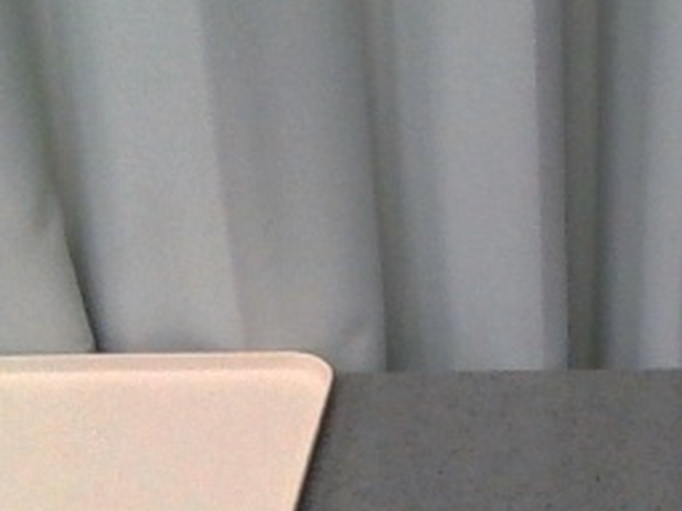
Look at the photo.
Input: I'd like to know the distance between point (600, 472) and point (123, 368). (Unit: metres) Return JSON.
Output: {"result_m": 0.324}
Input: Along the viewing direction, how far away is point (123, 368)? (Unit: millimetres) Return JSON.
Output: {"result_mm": 728}
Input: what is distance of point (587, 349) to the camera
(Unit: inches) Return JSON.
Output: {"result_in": 28.1}
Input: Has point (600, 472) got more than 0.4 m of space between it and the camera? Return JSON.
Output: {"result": true}
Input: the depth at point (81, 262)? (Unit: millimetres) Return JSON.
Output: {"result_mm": 723}
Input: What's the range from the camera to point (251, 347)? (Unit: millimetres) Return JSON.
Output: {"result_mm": 719}
